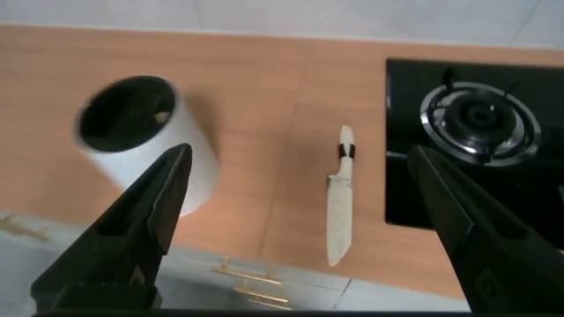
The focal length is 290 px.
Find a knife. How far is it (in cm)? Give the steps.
Pixel: (339, 202)
Opposite edges: (327, 195), (352, 196)
Apparent size = sqrt((352 - 327)^2 + (196 - 195)^2) = 25 px
Real size: about 4.4 cm
Distance = focal length * real size / apparent size = 290 * 4.4 / 25 = 51.0 cm
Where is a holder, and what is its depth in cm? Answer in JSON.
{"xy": [144, 140], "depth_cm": 37.2}
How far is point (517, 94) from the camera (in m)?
0.60
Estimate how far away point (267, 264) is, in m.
0.47
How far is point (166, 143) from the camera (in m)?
0.39
